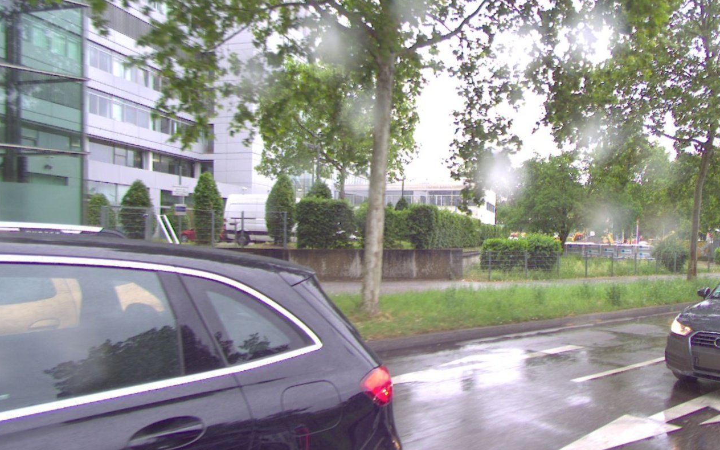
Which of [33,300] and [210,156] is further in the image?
[210,156]

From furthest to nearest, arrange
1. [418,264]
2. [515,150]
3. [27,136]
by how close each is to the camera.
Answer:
[418,264]
[27,136]
[515,150]

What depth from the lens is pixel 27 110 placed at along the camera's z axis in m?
15.7

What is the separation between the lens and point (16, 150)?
1558 centimetres

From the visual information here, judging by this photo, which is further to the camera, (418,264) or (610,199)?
(610,199)

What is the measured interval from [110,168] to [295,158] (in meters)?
15.0

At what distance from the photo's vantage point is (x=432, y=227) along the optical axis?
24.5 meters

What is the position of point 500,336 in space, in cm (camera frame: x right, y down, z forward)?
(250, 189, 973)

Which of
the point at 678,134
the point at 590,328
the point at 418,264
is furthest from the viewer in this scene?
the point at 418,264

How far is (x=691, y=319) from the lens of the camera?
5920mm

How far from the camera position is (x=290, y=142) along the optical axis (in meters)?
40.9

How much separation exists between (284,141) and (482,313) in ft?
89.0

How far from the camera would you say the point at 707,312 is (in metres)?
5.77

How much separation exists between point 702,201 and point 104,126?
4533cm

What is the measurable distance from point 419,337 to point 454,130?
6243 millimetres

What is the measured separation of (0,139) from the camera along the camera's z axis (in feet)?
50.4

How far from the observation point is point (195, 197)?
73.4 ft

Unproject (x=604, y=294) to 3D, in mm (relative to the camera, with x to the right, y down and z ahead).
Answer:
(6822, 1867, 15133)

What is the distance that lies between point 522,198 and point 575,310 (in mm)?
30764

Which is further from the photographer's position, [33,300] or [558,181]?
[558,181]

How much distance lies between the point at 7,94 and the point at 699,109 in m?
21.0

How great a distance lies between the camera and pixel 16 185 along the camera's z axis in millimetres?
15551

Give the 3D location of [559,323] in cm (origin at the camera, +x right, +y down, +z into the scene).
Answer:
(411, 195, 1123)
